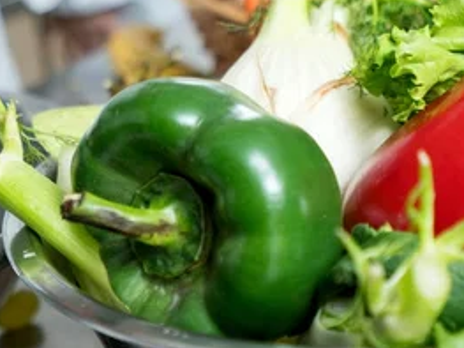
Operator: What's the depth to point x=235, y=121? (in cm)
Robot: 50.3 cm
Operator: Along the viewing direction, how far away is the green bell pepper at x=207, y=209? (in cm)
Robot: 50.4 cm
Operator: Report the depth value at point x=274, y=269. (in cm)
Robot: 48.7 cm
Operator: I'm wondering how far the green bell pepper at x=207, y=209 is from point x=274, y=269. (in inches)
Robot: 1.3 in
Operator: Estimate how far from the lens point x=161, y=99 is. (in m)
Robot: 0.508 m
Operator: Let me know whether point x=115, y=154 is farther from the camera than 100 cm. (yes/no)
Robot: no
